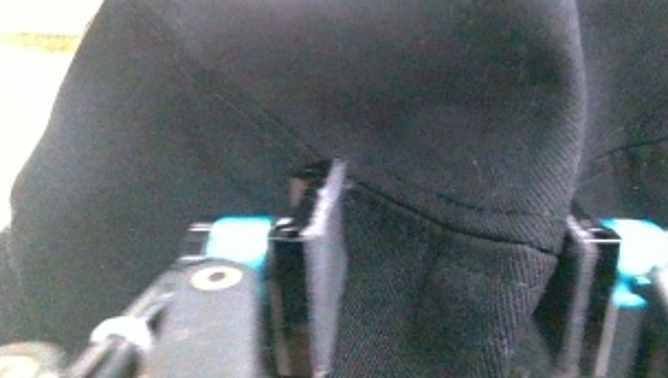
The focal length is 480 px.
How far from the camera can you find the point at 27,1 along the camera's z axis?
2081 mm

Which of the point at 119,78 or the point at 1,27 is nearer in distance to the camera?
the point at 119,78

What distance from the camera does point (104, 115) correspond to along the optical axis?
13.9 centimetres

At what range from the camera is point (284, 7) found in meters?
0.12

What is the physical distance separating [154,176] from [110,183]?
0.02 m

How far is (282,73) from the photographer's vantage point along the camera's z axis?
0.399 feet

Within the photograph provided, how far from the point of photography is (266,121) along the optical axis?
0.407 ft

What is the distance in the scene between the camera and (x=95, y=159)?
141 millimetres

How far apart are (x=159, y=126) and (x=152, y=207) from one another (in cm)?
2.3

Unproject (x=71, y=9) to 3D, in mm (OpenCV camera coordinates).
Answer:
(-1110, -764, 2112)

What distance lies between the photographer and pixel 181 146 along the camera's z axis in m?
0.14

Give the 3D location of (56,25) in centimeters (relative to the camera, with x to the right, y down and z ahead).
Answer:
(-118.4, -70.4, 213.5)

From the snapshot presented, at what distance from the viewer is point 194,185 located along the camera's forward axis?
0.12 m

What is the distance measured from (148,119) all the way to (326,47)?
5.5 cm

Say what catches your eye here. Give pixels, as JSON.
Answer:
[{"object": "hat", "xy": [442, 275]}]

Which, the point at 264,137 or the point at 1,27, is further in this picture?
the point at 1,27

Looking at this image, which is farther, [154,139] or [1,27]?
[1,27]

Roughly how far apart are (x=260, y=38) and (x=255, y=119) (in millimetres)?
20
